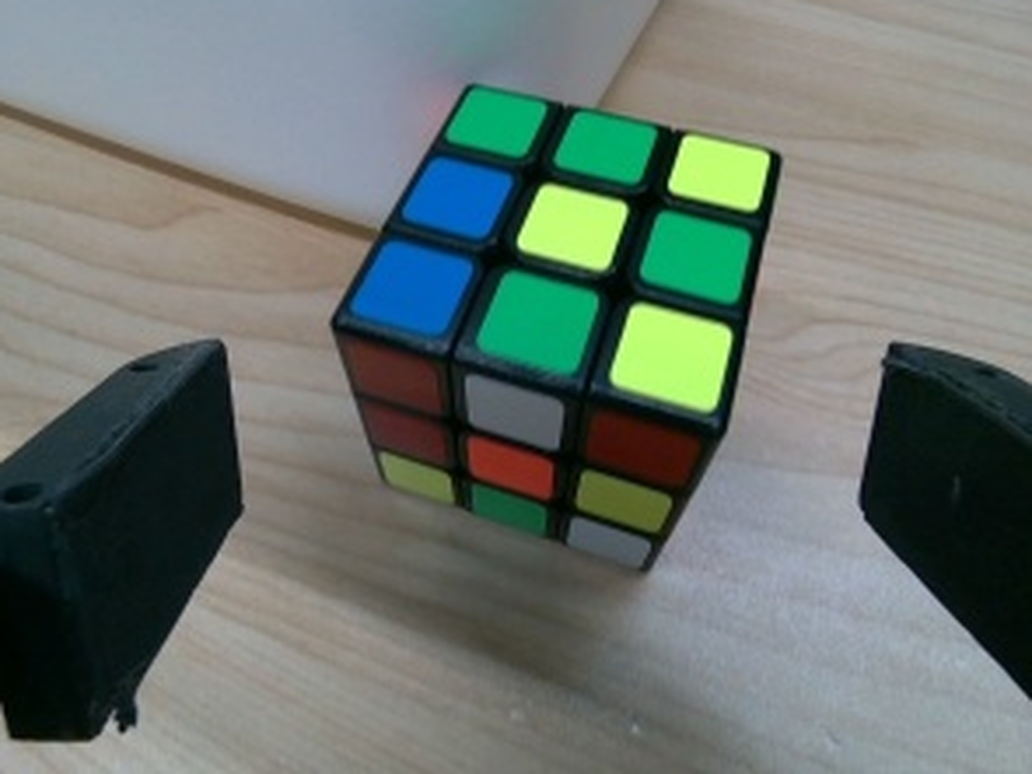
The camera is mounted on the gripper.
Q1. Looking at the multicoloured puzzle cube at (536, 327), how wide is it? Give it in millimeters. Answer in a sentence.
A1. The width of the multicoloured puzzle cube at (536, 327) is 55 millimeters.

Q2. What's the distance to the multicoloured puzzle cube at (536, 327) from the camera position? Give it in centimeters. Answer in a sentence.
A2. Looking through the camera, the multicoloured puzzle cube at (536, 327) is about 10.6 centimeters away.

